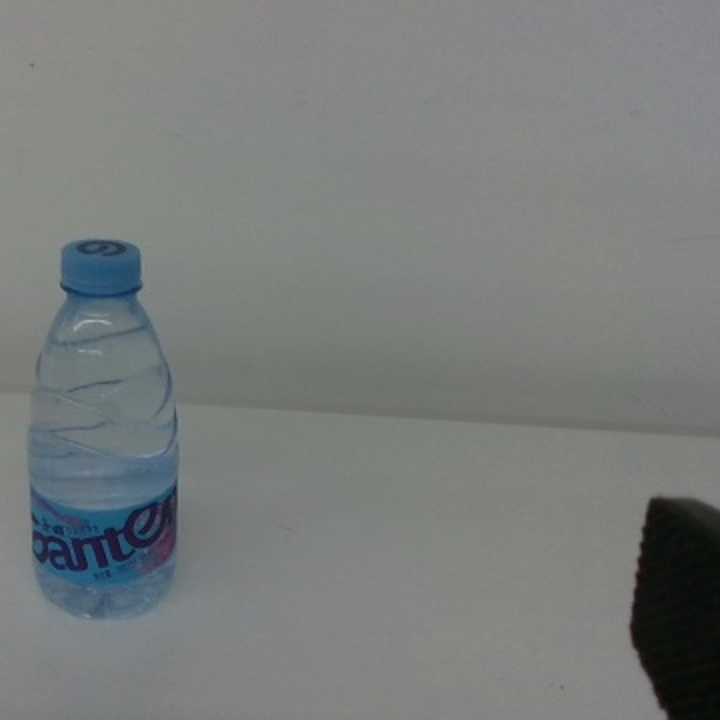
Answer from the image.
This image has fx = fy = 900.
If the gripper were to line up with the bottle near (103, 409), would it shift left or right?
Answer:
The bottle near (103, 409)? left.
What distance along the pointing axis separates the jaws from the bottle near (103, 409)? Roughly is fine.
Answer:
Roughly 9 inches.
